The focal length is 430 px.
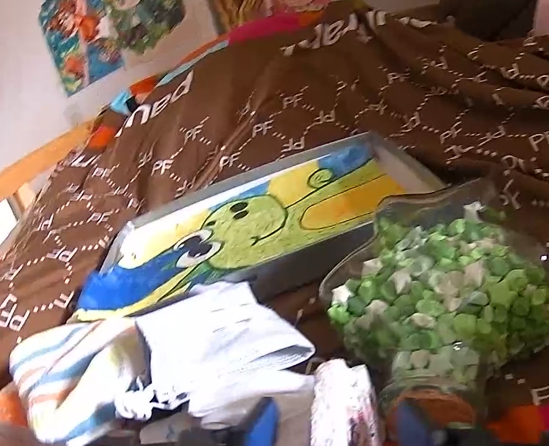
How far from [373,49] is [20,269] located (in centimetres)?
60.7

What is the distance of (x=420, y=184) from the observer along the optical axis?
0.402 metres

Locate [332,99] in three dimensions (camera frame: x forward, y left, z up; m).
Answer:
(0.660, -0.085, 0.196)

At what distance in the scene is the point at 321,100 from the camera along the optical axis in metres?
0.669

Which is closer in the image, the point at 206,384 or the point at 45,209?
the point at 206,384

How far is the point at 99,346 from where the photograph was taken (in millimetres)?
263

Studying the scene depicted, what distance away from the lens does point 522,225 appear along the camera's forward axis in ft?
0.963

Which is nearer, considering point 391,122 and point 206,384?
point 206,384

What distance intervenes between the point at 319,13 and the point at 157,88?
36.7 cm

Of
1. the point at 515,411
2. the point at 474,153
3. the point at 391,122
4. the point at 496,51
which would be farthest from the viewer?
the point at 391,122

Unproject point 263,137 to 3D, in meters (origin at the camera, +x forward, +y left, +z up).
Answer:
(0.660, 0.018, 0.131)

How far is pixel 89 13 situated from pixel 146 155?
0.817 metres

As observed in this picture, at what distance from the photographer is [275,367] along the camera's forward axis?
0.215m

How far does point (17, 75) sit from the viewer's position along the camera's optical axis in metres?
1.311

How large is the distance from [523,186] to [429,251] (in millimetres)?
131

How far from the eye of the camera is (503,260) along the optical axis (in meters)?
0.212

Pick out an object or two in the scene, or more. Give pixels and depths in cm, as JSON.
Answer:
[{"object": "striped towel", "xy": [62, 369], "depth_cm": 23.9}, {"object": "white cloth pouch", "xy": [226, 346], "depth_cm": 22.2}]

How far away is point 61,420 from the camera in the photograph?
0.188 meters
